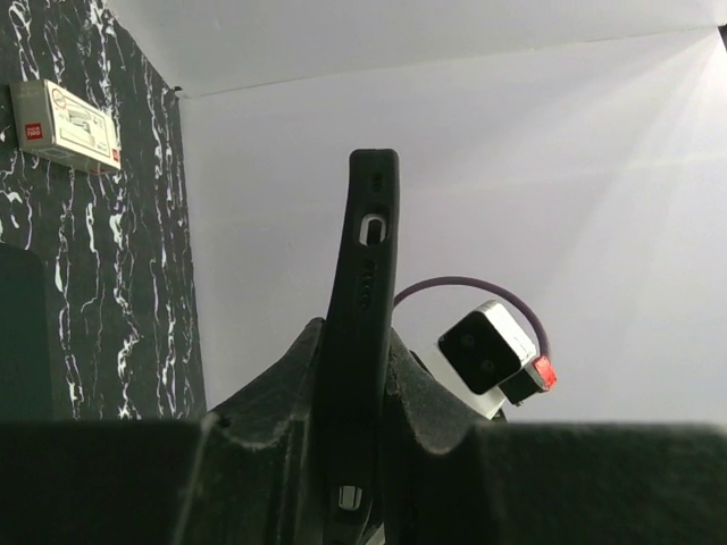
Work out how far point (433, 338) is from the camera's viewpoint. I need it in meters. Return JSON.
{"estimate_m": 0.788}
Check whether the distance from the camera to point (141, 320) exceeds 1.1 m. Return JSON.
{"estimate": false}
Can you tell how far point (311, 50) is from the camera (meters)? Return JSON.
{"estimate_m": 0.799}
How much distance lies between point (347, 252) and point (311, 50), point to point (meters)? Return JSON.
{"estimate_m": 0.783}
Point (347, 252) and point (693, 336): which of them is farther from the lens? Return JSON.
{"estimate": "point (693, 336)"}
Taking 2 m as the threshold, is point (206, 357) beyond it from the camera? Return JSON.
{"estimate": false}
